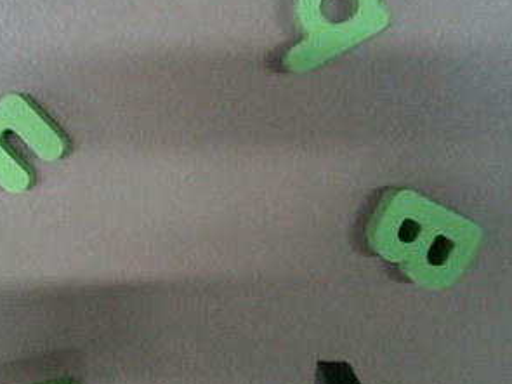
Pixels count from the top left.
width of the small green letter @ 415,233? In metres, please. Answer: 0.023 metres
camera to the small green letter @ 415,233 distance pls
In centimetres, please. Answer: 21.0 centimetres
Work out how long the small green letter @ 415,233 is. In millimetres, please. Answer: 34 millimetres
